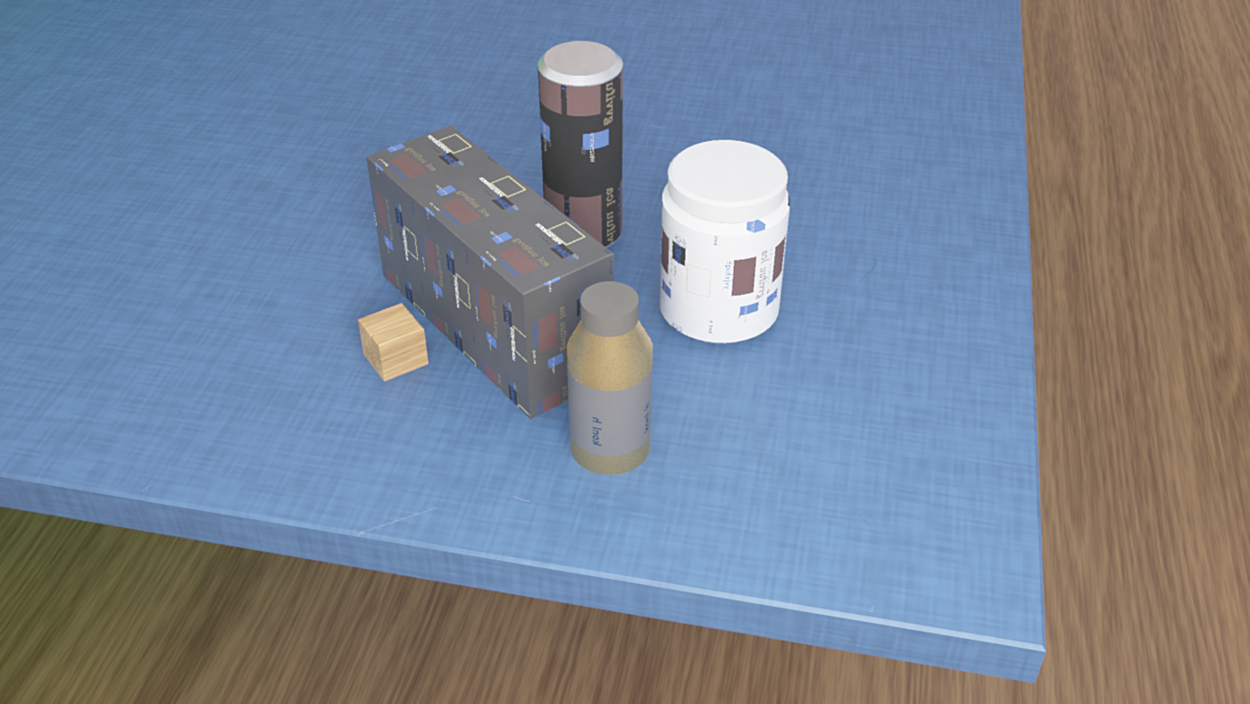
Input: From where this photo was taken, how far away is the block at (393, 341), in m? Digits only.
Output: 0.778
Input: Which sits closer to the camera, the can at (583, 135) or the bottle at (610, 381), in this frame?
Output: bottle
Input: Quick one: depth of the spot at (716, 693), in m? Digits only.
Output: 1.409
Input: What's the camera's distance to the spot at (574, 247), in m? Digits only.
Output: 0.738
